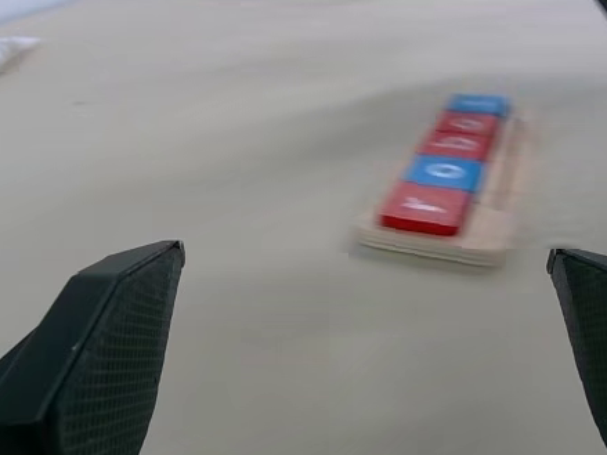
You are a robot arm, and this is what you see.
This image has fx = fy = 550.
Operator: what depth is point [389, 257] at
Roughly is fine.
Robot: Approximately 20 centimetres
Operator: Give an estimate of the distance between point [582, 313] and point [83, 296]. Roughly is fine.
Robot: Approximately 8 centimetres
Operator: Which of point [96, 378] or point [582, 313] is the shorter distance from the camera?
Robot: Point [96, 378]
